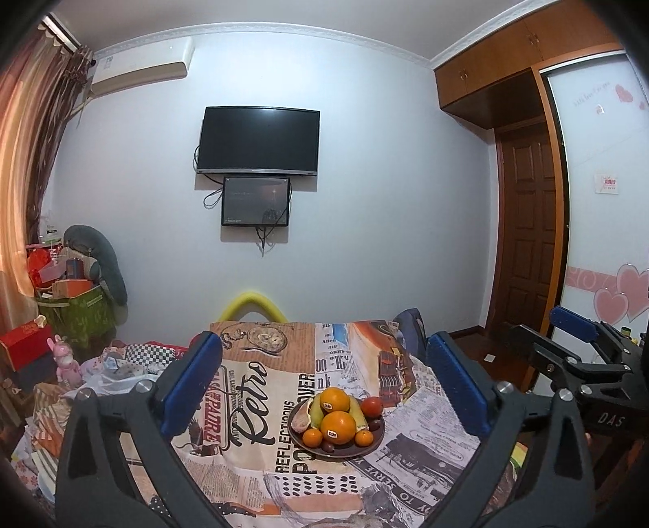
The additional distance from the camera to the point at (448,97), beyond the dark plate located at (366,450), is 46.2 inches.
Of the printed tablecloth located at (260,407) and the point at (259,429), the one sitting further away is the printed tablecloth located at (260,407).
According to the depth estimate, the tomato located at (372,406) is 17.6 inches from the camera.
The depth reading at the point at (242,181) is 52.2 inches.
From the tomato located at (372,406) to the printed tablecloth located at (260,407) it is 9.6 inches.
